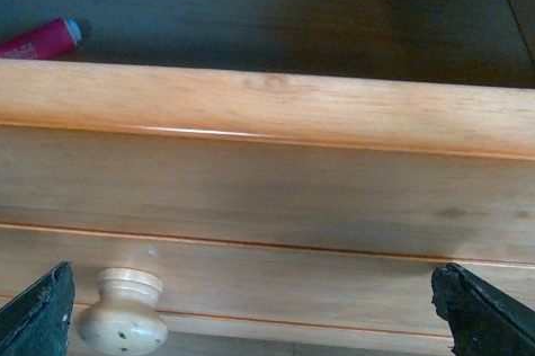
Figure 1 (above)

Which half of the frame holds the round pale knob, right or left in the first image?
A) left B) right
A
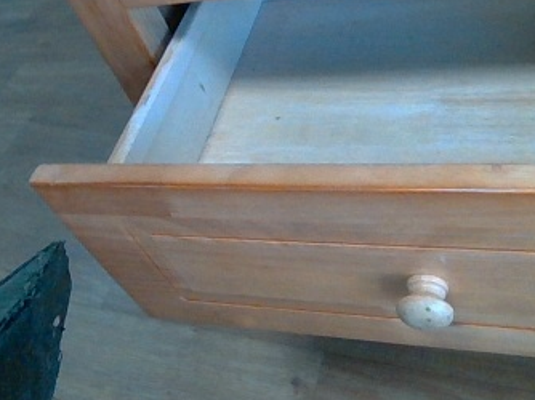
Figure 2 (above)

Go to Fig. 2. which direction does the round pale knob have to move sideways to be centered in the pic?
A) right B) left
B
